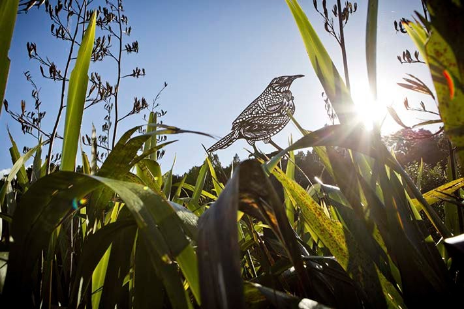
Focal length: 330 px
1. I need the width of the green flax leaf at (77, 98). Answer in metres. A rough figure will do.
It measures about 0.05 metres.
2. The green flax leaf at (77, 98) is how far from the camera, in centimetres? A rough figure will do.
It's roughly 103 centimetres from the lens.
